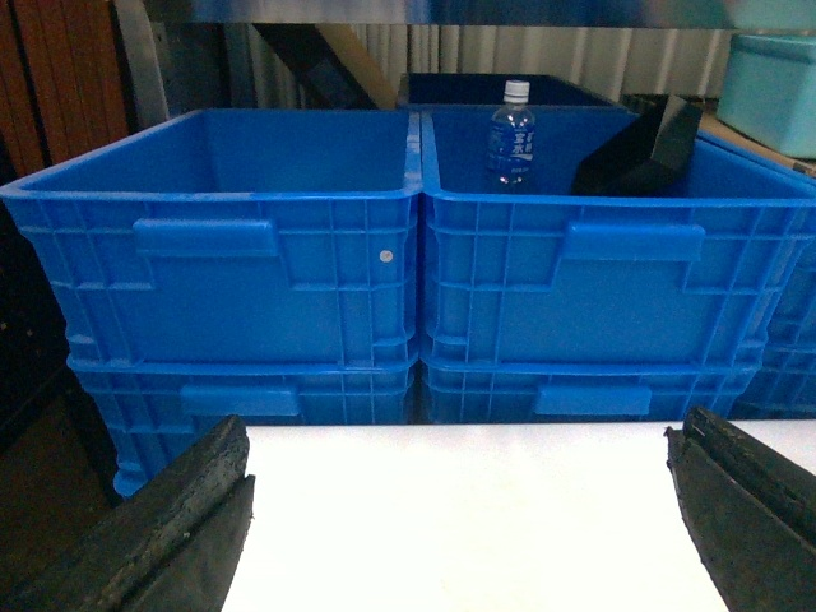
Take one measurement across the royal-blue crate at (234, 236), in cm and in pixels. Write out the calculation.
Real span ≈ 29.8 cm
Endpoints: (24, 234), (414, 238)
Apparent span = √((414 - 24)² + (238 - 234)²) = 390 px
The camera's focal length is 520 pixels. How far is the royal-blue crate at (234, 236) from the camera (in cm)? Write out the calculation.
Distance = focal length · real span / apparent span = 520 · 29.8 / 390 = 39.7 cm
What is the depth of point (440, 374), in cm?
46.1
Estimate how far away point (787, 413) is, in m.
0.527
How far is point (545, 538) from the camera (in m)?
0.367
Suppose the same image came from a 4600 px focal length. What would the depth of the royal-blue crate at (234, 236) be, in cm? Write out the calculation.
Distance = focal length · real span / apparent span = 4600 · 29.8 / 390 = 351.5 cm
